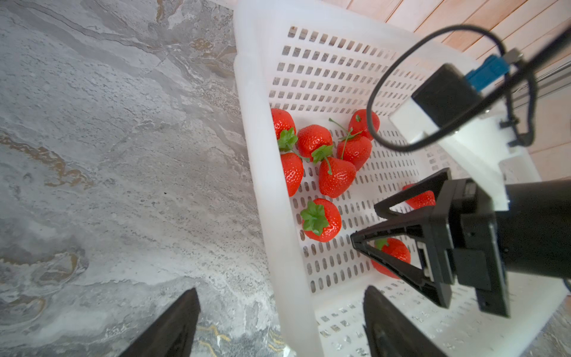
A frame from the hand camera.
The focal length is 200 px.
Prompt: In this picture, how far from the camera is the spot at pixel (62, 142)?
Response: It's roughly 15.7 centimetres from the lens.

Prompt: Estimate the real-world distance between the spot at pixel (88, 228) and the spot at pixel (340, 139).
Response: About 25.8 centimetres apart.

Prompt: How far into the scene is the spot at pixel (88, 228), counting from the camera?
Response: Close to 14.9 centimetres.

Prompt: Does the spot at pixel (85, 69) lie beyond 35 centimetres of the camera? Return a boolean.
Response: False

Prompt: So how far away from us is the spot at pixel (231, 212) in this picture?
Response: That's 19.2 centimetres.

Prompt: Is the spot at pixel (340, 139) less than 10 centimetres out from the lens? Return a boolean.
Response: False

